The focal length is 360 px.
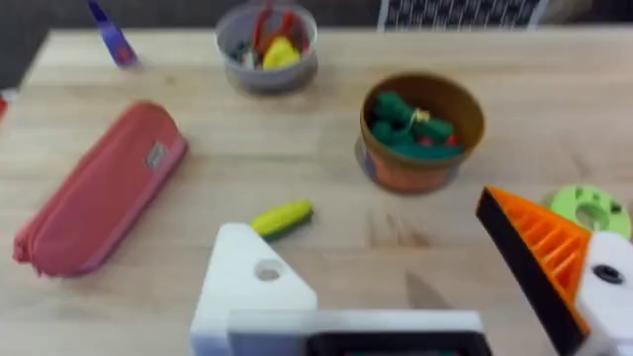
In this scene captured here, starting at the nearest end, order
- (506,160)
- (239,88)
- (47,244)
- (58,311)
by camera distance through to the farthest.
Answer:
(47,244) → (58,311) → (506,160) → (239,88)

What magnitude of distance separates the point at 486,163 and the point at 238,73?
38.0cm

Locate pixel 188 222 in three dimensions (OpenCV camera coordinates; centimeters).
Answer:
(-16.2, 5.2, 46.4)

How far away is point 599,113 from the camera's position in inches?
21.06

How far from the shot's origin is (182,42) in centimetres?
65.0

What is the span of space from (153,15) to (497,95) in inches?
82.69

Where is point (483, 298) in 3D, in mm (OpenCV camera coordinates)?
(191, 131, 407)

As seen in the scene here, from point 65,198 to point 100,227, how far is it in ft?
0.170

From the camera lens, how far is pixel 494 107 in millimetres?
546

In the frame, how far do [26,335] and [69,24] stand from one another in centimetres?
219.3

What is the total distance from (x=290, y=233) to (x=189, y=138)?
0.713 feet

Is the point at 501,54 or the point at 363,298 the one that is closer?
the point at 363,298

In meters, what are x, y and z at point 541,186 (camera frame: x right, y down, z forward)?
(0.300, 0.006, 0.474)

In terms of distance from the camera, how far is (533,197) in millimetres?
467

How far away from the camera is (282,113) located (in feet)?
1.816

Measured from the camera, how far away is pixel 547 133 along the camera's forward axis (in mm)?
517

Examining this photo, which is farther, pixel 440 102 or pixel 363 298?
pixel 440 102

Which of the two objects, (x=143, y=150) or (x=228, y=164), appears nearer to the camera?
(x=143, y=150)

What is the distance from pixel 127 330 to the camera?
399 mm

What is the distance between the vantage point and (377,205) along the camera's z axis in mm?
468

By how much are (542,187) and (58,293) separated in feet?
2.015

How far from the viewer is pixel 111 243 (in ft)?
1.437

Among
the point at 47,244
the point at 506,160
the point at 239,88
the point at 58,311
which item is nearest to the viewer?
the point at 47,244
